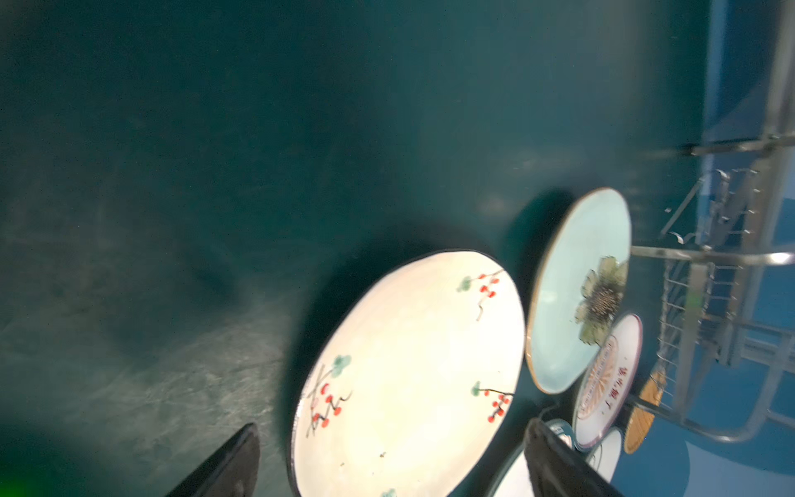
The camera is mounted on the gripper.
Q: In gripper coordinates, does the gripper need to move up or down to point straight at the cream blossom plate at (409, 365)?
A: Move the gripper down.
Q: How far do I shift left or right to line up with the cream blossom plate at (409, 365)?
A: 0.5 inches to the right, roughly.
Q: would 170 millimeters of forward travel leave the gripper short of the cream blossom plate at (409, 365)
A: no
